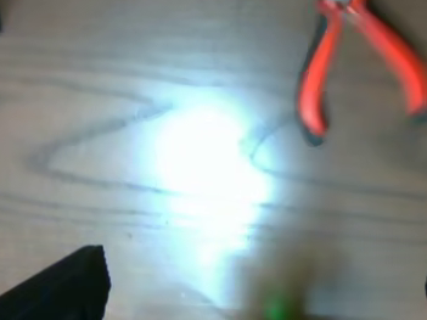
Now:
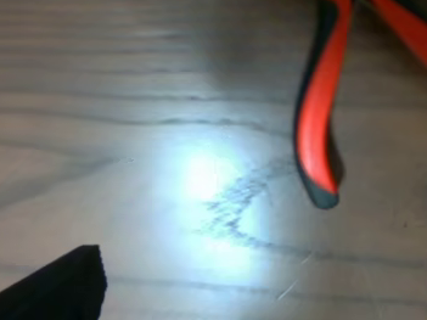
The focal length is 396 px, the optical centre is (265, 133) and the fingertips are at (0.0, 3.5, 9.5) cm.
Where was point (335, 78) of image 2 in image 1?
[326, 62]
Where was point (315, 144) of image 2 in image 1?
[311, 103]
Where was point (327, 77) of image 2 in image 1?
[321, 61]
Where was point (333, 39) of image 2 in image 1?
[326, 36]
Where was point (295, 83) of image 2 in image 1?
[299, 63]
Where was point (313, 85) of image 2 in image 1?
[311, 66]
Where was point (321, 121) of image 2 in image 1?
[316, 89]
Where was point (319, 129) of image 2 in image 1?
[314, 94]
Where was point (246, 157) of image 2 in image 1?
[262, 110]
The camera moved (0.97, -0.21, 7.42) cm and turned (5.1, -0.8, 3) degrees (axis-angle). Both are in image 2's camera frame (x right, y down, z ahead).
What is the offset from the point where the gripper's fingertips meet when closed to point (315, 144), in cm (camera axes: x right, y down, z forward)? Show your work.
Match in image 1: (311, 103)
Lens distortion: small
Without the rotation = (311, 103) rotated by (-5.1, 0.8, -3) degrees = (316, 136)
Shift in y = 136 − 144 = -8 px, too small to triangulate
Depth ≈ 13.8 cm
Right of the camera = (x − centre x) × depth ÷ focal length = (315 − 265) × 13.8 ÷ 396 = 1.7 cm
Down from the camera = (y − centre y) × depth ÷ focal length = (144 − 133) × 13.8 ÷ 396 = 0.4 cm
Offset = (right, down, depth) − fingertips = (1.7, 0.4, 13.8) − (0.0, 3.5, 9.5) = (1.7, -3.1, 4.3) cm
Between the fingers? no
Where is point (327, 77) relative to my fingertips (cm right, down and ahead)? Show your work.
Match in image 1: (321, 61)
Lens distortion: small
Without the rotation = (321, 61) rotated by (-5.1, 0.8, -3) degrees = (323, 94)
Shift in y = 94 − 77 = 17 px
Pixels from centre = 94 − 133 = -39 px
Depth = (focal length × move down − pixels from centre × move ahead) ÷ shift = (396 × (-0.21) − (-39) × 7.42) ÷ 17 = (-83.16 − (-289.38)) ÷ 17 = 206.22 ÷ 17 = 12.1 cm
Right of the camera = (x − centre x) × depth ÷ focal length = (327 − 265) × 12.1 ÷ 396 = 1.9 cm
Down from the camera = (y − centre y) × depth ÷ focal length = (77 − 133) × 12.1 ÷ 396 = -1.7 cm
Offset = (right, down, depth) − fingertips = (1.9, -1.7, 12.1) − (0.0, 3.5, 9.5) = (1.9, -5.2, 2.6) cm
Between the fingers? no
